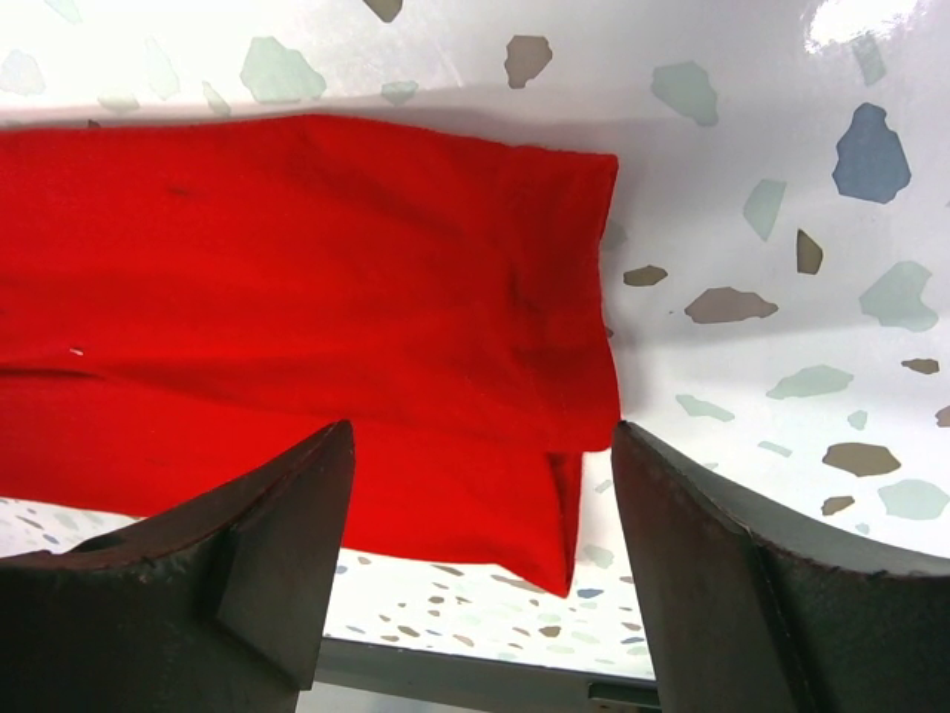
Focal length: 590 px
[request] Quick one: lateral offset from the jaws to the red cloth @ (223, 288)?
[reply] left 8.0 cm
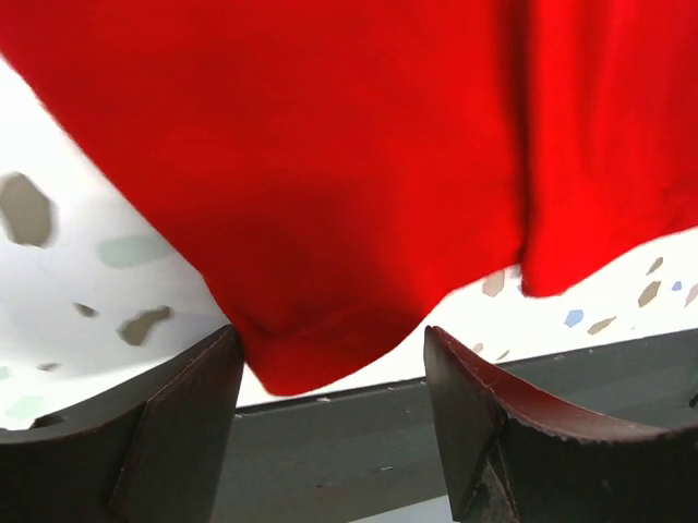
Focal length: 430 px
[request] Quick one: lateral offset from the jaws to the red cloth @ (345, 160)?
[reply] right 0.5 cm
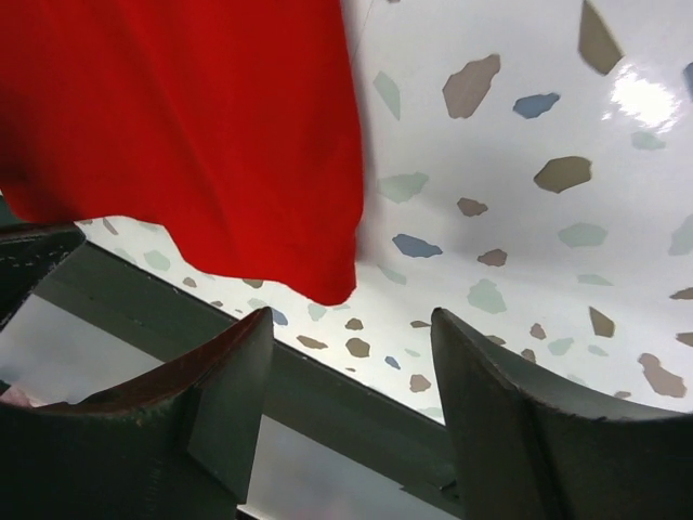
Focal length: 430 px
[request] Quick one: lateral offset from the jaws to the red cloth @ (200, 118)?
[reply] left 5.5 cm
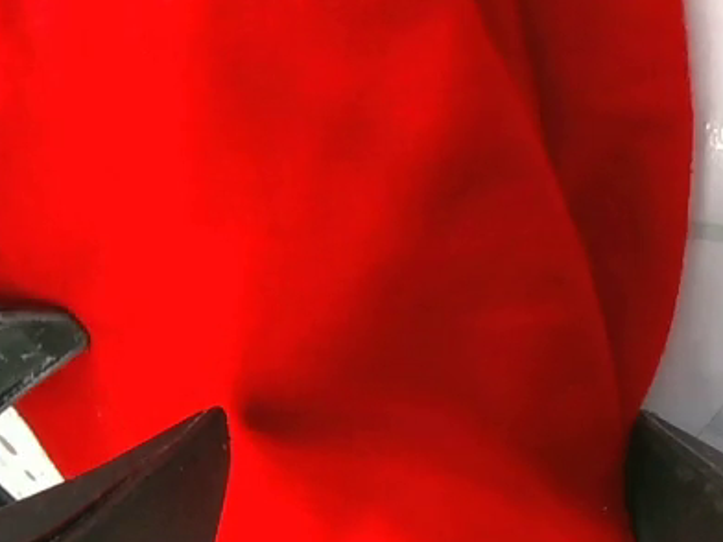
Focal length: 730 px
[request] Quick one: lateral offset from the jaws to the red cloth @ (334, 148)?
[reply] left 1.6 cm
